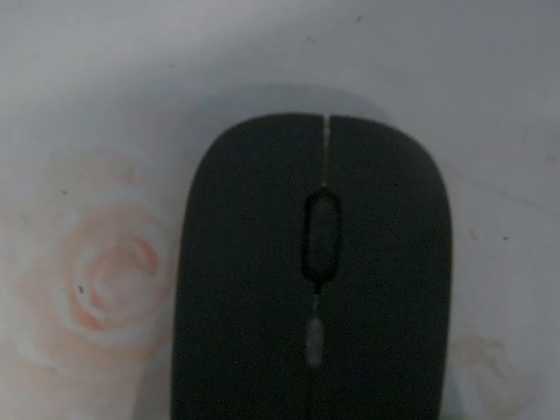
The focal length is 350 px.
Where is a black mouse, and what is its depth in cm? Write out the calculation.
Location: (313, 284)
Opposite edges: (174, 329), (445, 345)
Apparent span = √((445 − 174)² + (345 − 329)²) = 271 px
Physical span ≈ 6.1 cm
Depth = focal length × physical span / apparent span = 350 × 6.1 / 271 = 7.9 cm
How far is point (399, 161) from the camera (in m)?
0.08
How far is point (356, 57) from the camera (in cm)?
8.4
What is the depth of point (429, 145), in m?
0.09
